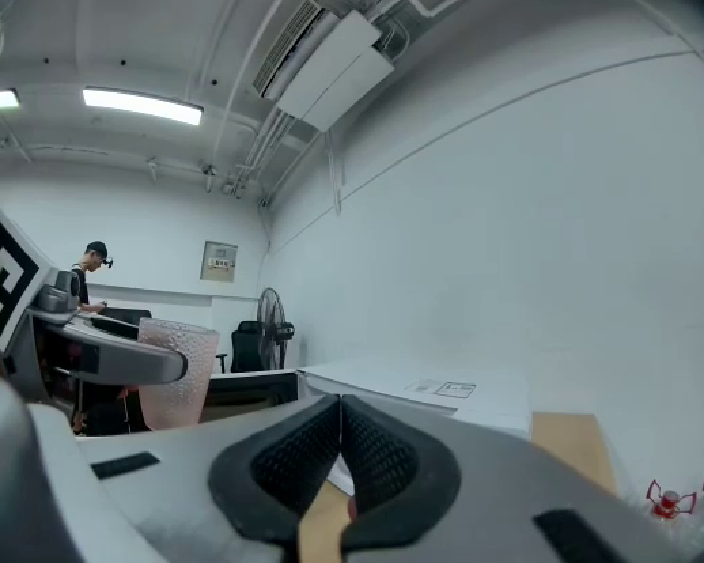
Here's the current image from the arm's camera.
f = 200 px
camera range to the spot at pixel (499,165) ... 0.782 meters.
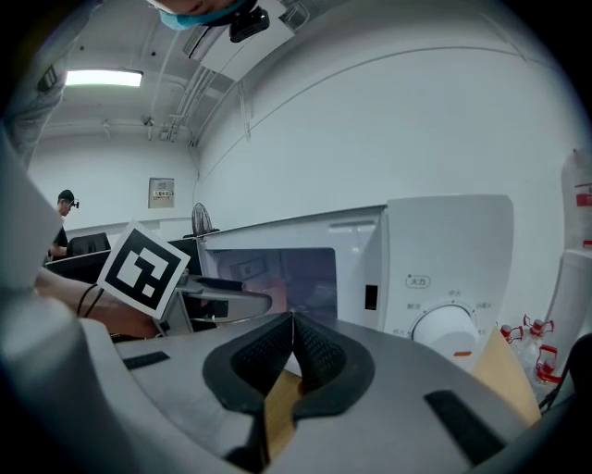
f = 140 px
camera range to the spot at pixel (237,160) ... 1.380 meters.
